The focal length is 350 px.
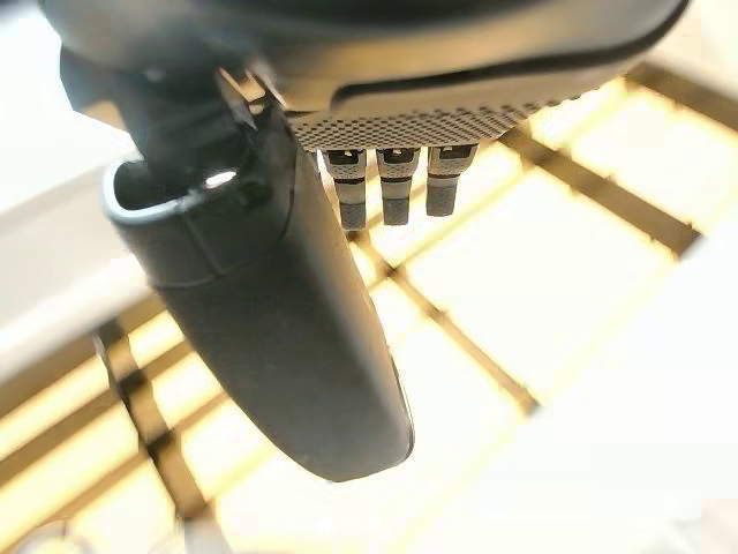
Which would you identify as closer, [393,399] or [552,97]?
[552,97]

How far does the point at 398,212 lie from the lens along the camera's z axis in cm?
17.3

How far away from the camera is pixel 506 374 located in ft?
2.678

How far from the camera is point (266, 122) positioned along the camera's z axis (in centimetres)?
5.2

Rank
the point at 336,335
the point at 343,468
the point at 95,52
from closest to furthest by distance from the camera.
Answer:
1. the point at 95,52
2. the point at 336,335
3. the point at 343,468

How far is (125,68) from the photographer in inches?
1.73

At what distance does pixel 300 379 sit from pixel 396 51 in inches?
2.20

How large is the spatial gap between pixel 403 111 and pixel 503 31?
2.2 centimetres

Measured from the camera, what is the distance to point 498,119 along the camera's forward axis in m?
0.067

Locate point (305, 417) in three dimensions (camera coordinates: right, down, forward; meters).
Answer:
(-0.014, 0.028, 0.076)

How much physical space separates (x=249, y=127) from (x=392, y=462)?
0.286ft

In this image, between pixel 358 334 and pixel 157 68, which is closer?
pixel 157 68

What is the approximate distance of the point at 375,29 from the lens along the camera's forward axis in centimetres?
4.0

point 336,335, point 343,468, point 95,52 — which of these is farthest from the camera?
point 343,468

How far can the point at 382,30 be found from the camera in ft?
0.131

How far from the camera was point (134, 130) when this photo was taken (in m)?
0.048

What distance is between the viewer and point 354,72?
0.154ft

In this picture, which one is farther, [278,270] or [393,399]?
[393,399]

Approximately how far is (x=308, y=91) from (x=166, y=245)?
0.030 metres

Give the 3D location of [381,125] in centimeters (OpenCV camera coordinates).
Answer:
(0.2, -3.3, 7.1)

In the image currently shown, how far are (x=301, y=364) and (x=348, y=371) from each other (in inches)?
0.40

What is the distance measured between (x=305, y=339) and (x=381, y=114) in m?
0.043

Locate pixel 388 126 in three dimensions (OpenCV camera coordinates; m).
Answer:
(0.004, -0.034, 0.072)
